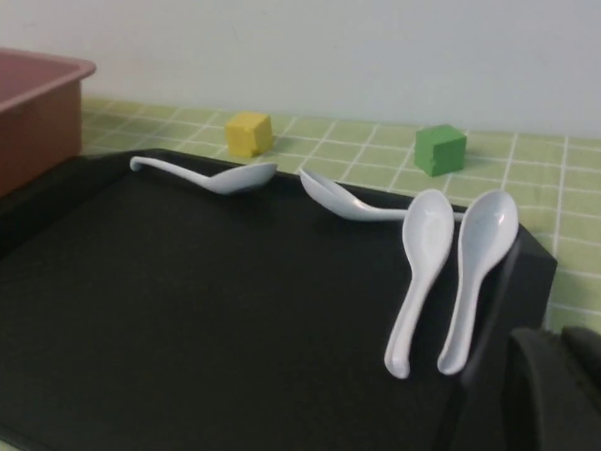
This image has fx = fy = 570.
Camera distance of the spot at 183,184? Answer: approx. 0.499 m
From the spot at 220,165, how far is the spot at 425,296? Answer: approx. 0.235 m
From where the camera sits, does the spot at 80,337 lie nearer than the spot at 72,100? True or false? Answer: true
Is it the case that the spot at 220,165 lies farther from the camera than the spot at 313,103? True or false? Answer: false
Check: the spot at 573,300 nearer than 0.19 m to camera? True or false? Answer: false
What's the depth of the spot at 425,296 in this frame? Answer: approx. 0.354 m
